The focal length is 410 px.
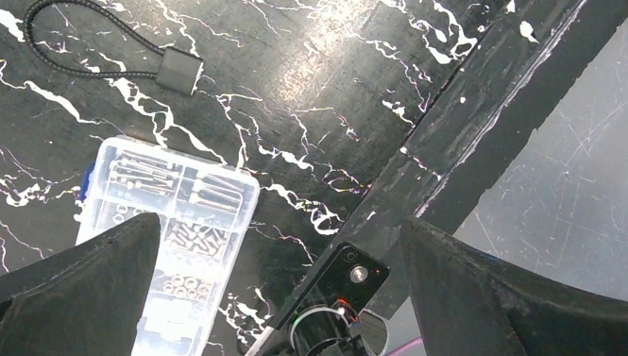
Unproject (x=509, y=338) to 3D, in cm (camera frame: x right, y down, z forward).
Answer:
(3.7, 3.1, 8.1)

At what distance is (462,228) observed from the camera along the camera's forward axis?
0.473 m

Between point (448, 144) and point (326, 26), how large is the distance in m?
0.177

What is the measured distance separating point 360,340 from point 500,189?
235 mm

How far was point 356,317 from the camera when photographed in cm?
46.6

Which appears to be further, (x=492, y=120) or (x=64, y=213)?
(x=492, y=120)

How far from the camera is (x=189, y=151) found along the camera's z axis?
0.368 meters

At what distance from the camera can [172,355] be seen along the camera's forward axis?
379 millimetres

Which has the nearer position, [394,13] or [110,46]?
[110,46]

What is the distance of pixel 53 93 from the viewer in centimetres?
32.1

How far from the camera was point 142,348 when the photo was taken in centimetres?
37.0

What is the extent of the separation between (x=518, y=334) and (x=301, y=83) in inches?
12.65

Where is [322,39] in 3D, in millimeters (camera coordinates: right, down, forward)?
(7, -124, 366)

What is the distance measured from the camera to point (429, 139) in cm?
42.7

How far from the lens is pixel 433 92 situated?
410 millimetres

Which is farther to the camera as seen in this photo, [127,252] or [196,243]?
[196,243]

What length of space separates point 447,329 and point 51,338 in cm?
9.4

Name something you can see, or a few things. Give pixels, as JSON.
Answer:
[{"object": "parts box", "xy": [165, 245]}]
